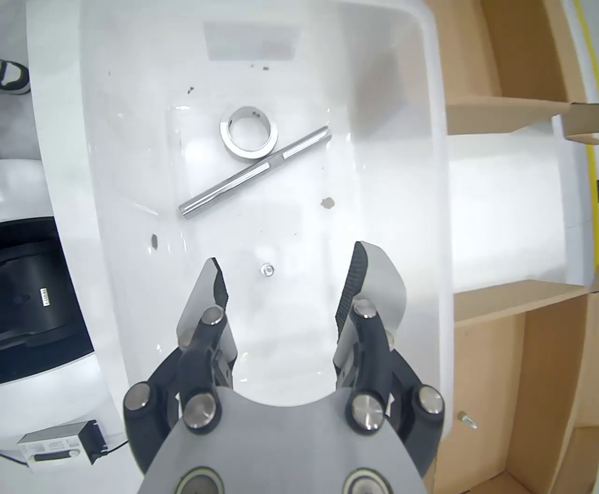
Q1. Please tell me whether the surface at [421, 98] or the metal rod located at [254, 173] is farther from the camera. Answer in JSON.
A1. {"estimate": "metal rod located at [254, 173]"}

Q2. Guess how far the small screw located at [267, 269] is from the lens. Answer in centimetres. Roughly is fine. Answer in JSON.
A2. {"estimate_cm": 22}

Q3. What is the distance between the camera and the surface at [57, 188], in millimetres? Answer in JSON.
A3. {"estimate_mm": 179}

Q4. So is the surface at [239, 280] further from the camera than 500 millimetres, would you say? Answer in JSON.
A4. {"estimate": false}

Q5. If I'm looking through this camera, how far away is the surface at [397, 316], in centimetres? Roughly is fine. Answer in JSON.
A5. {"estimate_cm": 9}

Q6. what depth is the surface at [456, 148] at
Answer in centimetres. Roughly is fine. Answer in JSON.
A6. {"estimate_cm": 25}

